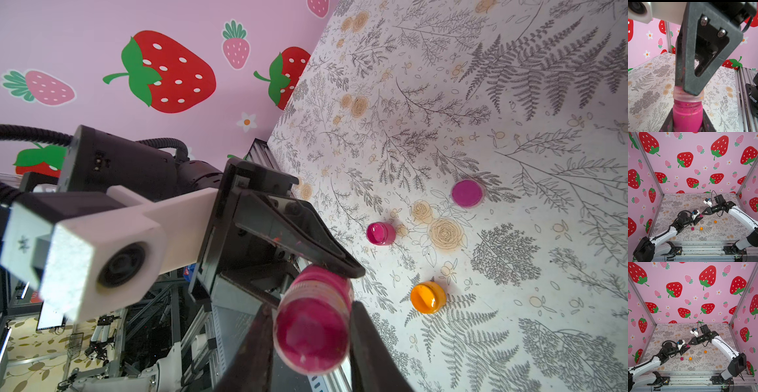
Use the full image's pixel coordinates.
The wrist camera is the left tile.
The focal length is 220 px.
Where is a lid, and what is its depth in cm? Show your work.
Pixel: (467, 194)
Endpoints: (467, 179), (467, 207)
Apparent span = 207 - 179 = 28 px
Physical span ≈ 3.2 cm
Distance from the camera = focal length * physical span / apparent span = 220 * 3.2 / 28 = 25.1 cm
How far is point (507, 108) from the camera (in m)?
0.258
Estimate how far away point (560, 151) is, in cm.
22.1
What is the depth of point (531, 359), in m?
0.215
